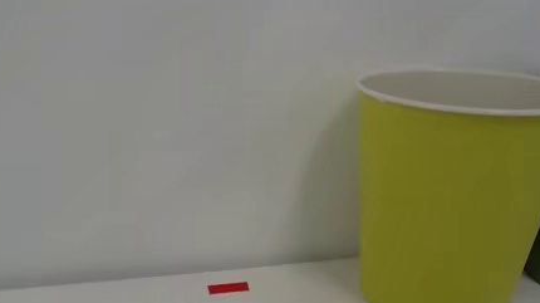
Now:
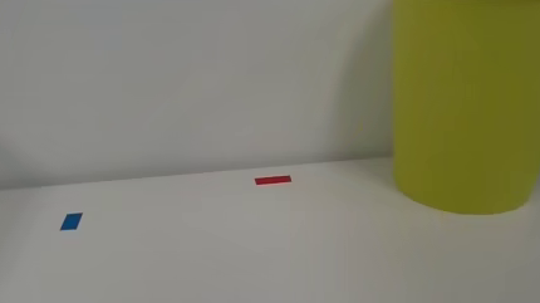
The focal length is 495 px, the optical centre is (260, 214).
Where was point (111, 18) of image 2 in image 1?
[46, 111]
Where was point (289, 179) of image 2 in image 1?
[246, 286]
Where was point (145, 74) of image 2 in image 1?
[84, 172]
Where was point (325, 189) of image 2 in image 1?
[287, 300]
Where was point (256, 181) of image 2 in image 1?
[209, 289]
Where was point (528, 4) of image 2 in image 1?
[509, 126]
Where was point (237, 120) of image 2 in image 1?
[189, 220]
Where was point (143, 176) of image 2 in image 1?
[80, 281]
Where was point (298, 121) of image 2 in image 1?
[256, 221]
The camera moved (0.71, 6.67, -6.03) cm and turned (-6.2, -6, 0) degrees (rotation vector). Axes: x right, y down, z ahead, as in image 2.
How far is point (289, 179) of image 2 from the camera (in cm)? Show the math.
Match in image 1: (246, 286)
Lens distortion: small
Corrected for the turn = (246, 286) rotated by (6.2, 6, 0) degrees = (298, 232)
Shift in y = 232 − 179 = 53 px
Pixels from centre = 232 − 214 = 18 px
Depth = (focal length × move down − pixels from centre × move ahead) ÷ shift = (495 × 6.67 − 18 × (-6.03)) ÷ 53 = (3301.65 − (-108.54)) ÷ 53 = 3410.19 ÷ 53 = 64.3 cm
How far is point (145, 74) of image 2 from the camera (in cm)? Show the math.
Match in image 1: (84, 172)
Lens distortion: small
Corrected for the turn = (84, 172) rotated by (6.2, 6, 0) degrees = (138, 119)
Shift in y = 119 − 74 = 45 px
Pixels from centre = 119 − 214 = -95 px
Depth = (focal length × move down − pixels from centre × move ahead) ÷ shift = (495 × 6.67 − (-95) × (-6.03)) ÷ 45 = (3301.65 − 572.85) ÷ 45 = 2728.8 ÷ 45 = 60.6 cm
